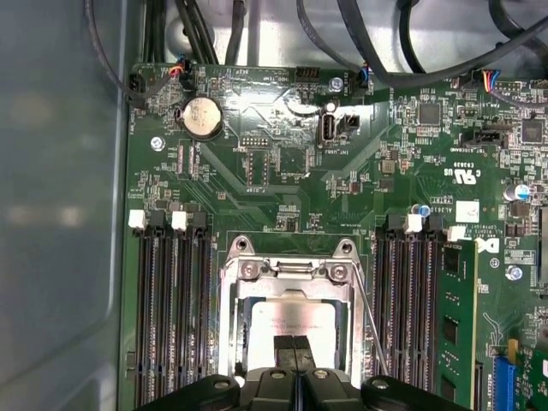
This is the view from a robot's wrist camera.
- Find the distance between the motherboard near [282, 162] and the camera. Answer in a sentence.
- The distance from the camera to the motherboard near [282, 162] is 18.2 centimeters.
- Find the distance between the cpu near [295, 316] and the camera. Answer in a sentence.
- The distance from the camera to the cpu near [295, 316] is 17.2 centimeters.
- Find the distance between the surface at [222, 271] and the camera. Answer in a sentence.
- The distance from the camera to the surface at [222, 271] is 17.8 centimeters.
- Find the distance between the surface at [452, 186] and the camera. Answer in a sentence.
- The distance from the camera to the surface at [452, 186] is 18.4 centimeters.
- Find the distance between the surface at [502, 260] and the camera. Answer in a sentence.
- The distance from the camera to the surface at [502, 260] is 18.4 centimeters.
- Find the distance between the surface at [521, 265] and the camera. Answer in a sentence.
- The distance from the camera to the surface at [521, 265] is 18.4 centimeters.
